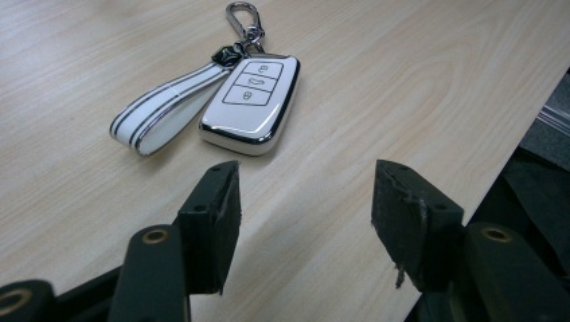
depth separation point (432, 218) to point (475, 75): 13 cm
depth separation point (492, 172) to point (533, 74): 5 cm
point (203, 71) range from camera: 17 cm
distance camera to point (86, 70): 17 cm
